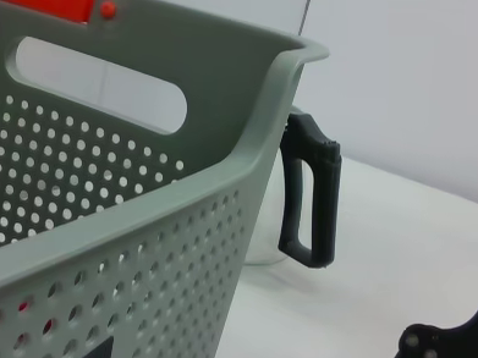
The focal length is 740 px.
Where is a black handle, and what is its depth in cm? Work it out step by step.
Pixel: (305, 143)
Endpoints: (309, 265), (311, 116)
Span in the image = sqrt((311 - 309)^2 + (265 - 116)^2) = 149 px
True span ≈ 10.5 cm
Distance from the camera = focal length * true span / span in the image = 740 * 10.5 / 149 = 52.1 cm
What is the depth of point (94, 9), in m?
0.385
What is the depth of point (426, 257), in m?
0.646
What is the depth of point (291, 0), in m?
0.881
